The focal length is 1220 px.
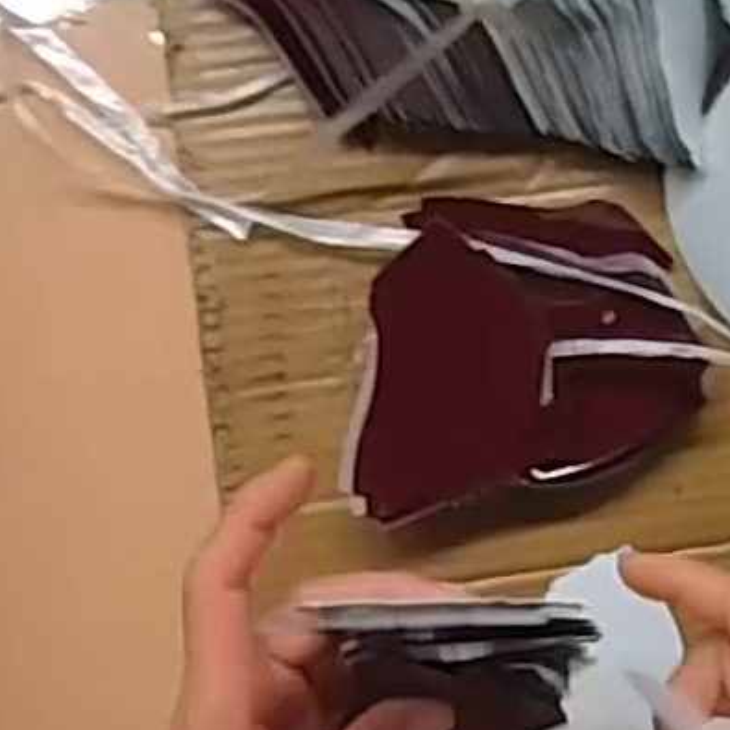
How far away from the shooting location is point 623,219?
0.47 metres

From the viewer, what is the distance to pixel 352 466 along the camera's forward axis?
0.45 m

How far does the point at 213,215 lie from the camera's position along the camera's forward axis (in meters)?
0.49

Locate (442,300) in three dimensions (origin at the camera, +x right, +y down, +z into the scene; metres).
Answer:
(0.029, -0.024, 0.447)

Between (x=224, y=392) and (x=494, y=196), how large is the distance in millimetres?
131

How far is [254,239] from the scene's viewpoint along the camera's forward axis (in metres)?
0.49

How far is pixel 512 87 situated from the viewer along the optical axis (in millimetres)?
462

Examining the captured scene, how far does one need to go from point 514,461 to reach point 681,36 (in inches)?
6.75

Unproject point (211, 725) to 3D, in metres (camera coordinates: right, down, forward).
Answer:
(-0.042, 0.101, 0.350)

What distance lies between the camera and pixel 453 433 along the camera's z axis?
447 millimetres

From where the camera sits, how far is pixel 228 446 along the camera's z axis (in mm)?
484

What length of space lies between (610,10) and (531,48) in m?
0.03

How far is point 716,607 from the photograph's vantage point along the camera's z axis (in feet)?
1.20

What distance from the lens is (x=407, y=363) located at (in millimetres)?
448

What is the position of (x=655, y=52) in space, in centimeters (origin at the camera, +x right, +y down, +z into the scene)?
(10.7, -11.5, 44.2)

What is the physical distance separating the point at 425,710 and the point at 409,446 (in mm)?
109
